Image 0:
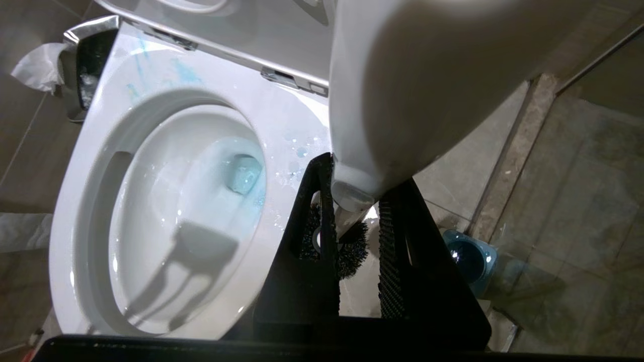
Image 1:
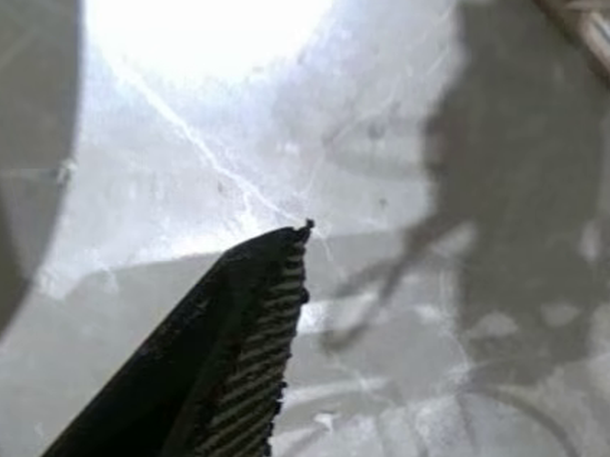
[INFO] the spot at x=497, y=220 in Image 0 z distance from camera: 69 centimetres
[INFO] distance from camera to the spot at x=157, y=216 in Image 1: 61 centimetres
